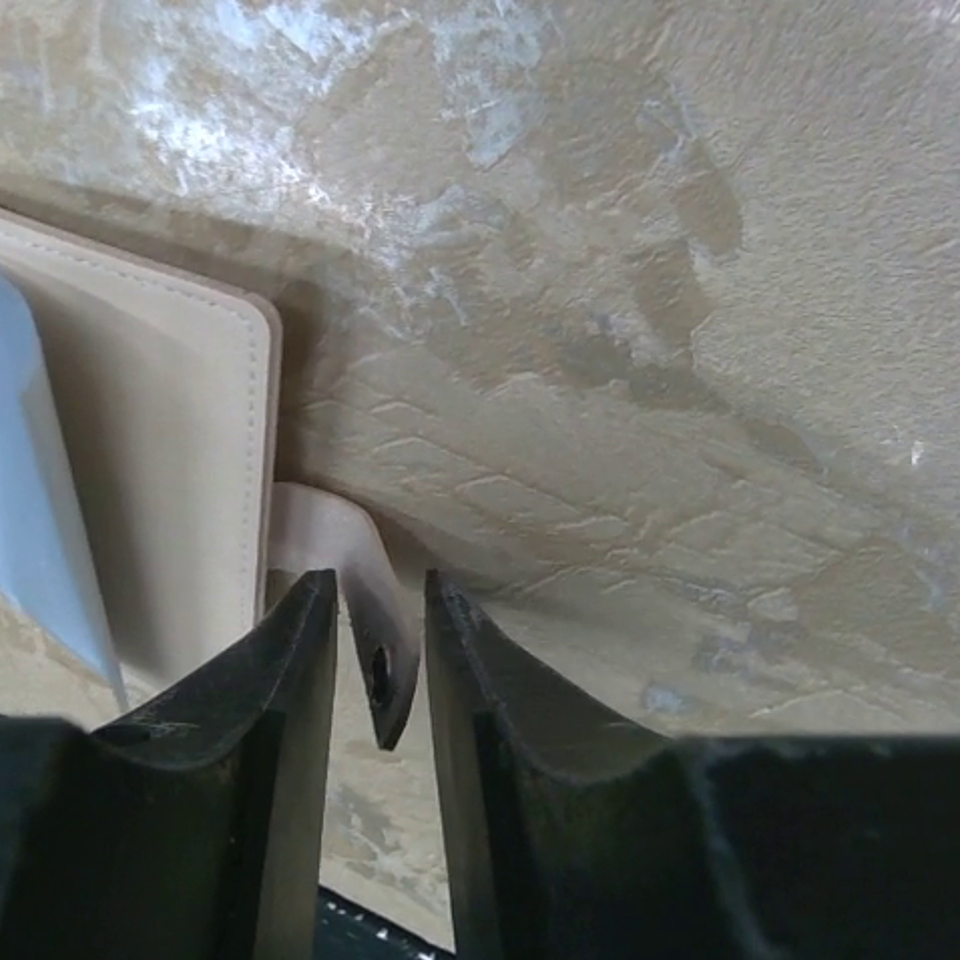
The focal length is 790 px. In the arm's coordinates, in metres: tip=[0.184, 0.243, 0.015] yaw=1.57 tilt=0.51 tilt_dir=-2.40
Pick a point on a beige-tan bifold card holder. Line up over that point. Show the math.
Beige-tan bifold card holder: at (55, 450)
Going straight down, the gripper lands at: (377, 589)
Offset right in the image ≈ -0.057 m
Offset up in the image ≈ 0.026 m
Image right, in the arm's axes = (cos(yaw), sin(yaw)) = (cos(1.57), sin(1.57)) = (0.001, 1.000)
Image up, in the arm's axes = (-sin(yaw), cos(yaw)) = (-1.000, 0.001)
Move = offset right · image right + offset up · image up = -0.057 · (0.001, 1.000) + 0.026 · (-1.000, 0.001) = (-0.026, -0.057) m
Goal = tip + move = (0.184, 0.243) + (-0.026, -0.057) = (0.158, 0.186) m
Distance to move = √((-0.026)² + (-0.057)²) = 0.063 m
Lined up before moving (within 0.02 m)? 0.063 ≥ 0.02, so no
